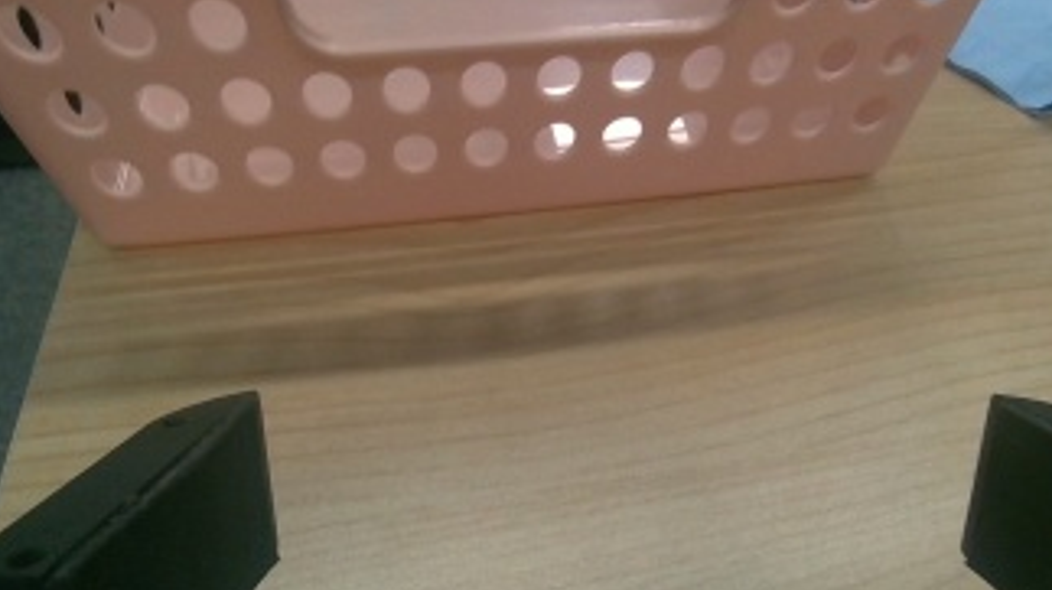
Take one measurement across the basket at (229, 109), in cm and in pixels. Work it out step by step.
Actual span ≈ 18.9 cm
Opposite edges: (4, 114), (910, 114)
Span in the image = 910 - 4 = 906 px
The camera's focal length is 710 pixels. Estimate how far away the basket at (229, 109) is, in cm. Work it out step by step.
Depth = focal length × actual span / span in the image = 710 × 18.9 / 906 = 14.8 cm
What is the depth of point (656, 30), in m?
0.136
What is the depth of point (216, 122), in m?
0.138
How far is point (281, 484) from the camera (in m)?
0.131
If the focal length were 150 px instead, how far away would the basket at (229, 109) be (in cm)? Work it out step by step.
Depth = focal length × actual span / span in the image = 150 × 18.9 / 906 = 3.1 cm
